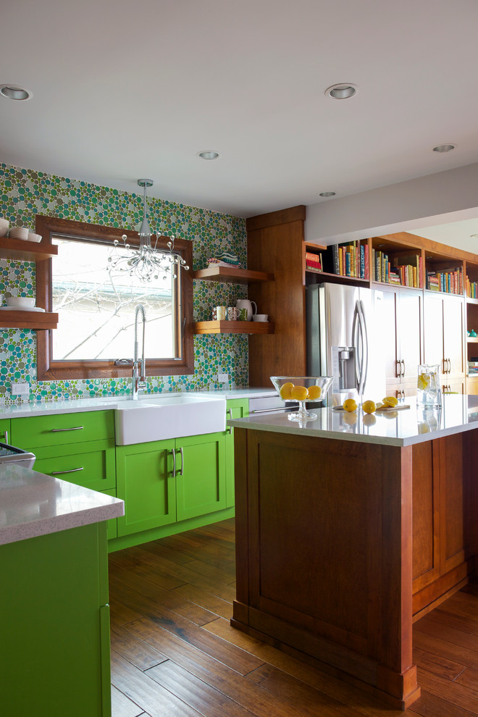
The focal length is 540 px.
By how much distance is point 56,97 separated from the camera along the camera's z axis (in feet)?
8.59

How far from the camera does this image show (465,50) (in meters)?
2.27

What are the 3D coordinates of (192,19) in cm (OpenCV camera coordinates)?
(-18, -128, 204)

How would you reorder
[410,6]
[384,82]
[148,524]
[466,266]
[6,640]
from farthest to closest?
[466,266] > [148,524] > [384,82] > [410,6] > [6,640]

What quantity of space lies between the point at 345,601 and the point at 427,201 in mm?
2872

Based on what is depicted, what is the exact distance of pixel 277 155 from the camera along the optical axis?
340 centimetres

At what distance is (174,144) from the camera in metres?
3.22

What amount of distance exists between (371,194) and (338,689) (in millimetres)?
3389

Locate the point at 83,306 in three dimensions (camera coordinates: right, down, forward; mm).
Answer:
(-1135, -378, 3938)

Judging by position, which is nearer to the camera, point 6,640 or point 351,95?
point 6,640

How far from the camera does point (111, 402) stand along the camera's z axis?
150 inches

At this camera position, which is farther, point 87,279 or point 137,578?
point 87,279

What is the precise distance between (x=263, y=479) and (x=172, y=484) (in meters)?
1.44

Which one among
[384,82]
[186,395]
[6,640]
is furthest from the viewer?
[186,395]

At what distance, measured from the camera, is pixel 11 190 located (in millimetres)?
3506

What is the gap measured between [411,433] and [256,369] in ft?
10.0

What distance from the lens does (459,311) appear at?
648 cm

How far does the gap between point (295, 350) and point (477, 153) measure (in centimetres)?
197

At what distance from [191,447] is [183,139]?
6.55 ft

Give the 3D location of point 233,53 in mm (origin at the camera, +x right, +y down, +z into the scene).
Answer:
(-23, -1285, 2273)

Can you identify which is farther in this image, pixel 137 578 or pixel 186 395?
pixel 186 395

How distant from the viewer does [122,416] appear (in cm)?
333

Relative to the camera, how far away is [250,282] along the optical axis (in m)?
4.89
